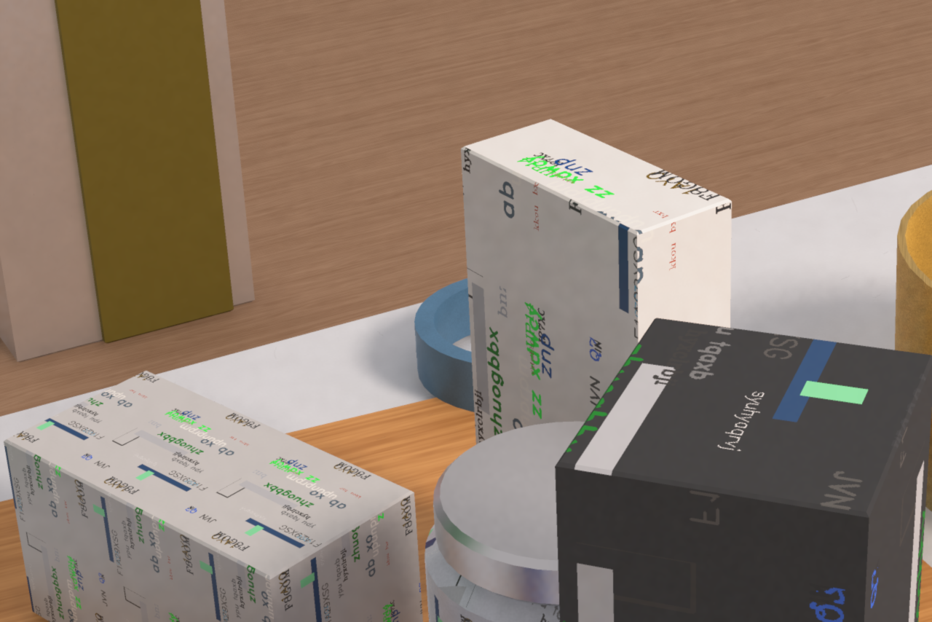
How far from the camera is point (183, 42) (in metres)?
2.740

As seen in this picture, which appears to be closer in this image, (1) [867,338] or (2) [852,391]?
(2) [852,391]

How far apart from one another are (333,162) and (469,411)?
254.2 cm

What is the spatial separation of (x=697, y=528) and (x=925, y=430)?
76 millimetres

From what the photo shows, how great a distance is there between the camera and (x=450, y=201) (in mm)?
3242

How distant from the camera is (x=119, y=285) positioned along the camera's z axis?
9.299 feet

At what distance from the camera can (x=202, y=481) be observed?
0.703m

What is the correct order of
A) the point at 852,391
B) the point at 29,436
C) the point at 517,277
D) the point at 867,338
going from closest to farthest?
the point at 852,391 < the point at 517,277 < the point at 29,436 < the point at 867,338

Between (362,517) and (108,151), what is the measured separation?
2136 millimetres

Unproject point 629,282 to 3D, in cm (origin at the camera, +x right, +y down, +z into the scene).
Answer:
(5.0, -0.9, 63.6)

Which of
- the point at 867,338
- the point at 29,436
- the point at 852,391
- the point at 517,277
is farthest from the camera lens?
the point at 867,338

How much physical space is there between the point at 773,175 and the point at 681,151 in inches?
7.01

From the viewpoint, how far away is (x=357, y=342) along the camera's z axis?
954 mm

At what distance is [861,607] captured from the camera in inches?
17.35

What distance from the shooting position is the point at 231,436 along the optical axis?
2.392 ft

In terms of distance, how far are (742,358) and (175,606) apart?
0.899 feet

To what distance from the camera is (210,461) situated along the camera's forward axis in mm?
715

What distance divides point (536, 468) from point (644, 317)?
0.212 ft

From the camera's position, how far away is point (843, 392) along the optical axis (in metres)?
0.476

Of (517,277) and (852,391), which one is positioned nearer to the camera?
(852,391)

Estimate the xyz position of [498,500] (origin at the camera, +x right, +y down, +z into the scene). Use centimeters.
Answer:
(0.9, 5.4, 59.2)

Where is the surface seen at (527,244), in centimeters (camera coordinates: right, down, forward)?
(2.0, -2.2, 67.7)
